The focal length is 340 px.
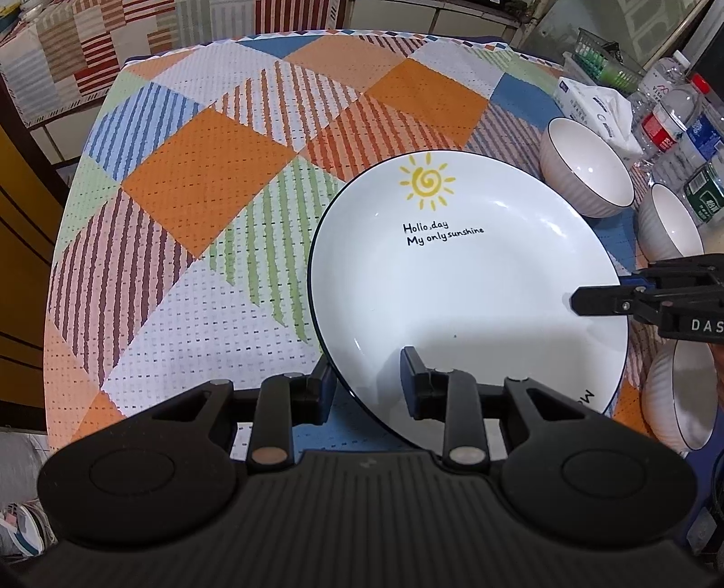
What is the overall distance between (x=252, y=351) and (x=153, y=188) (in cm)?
17.0

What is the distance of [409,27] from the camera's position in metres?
1.012

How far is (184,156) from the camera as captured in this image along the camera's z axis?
0.261 metres

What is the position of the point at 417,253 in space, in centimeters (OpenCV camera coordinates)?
(3.1, -1.6, 20.6)

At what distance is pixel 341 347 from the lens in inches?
6.05

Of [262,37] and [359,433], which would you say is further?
[262,37]

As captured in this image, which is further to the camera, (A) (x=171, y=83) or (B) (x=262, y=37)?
(B) (x=262, y=37)

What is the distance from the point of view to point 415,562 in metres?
0.035

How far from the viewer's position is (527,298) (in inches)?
8.00

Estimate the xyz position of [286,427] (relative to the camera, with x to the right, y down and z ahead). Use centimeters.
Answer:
(-1.8, 3.4, 7.2)

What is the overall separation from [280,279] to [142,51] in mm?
1182

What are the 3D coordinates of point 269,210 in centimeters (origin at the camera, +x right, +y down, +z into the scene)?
(-7.5, -5.4, 25.2)

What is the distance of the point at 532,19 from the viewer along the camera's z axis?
0.846 meters

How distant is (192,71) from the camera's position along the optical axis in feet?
1.038

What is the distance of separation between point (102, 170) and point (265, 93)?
18.8 cm

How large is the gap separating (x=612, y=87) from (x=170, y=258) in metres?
0.654

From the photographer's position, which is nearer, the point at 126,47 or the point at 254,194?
the point at 254,194

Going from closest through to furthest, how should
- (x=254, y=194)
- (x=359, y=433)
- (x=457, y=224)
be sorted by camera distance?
(x=359, y=433) → (x=457, y=224) → (x=254, y=194)

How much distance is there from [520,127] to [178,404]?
0.434 m

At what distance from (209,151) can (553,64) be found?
65.1 cm

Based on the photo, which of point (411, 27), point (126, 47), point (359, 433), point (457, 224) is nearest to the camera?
point (359, 433)

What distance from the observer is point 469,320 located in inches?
7.62

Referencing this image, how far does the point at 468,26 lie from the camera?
1025 millimetres
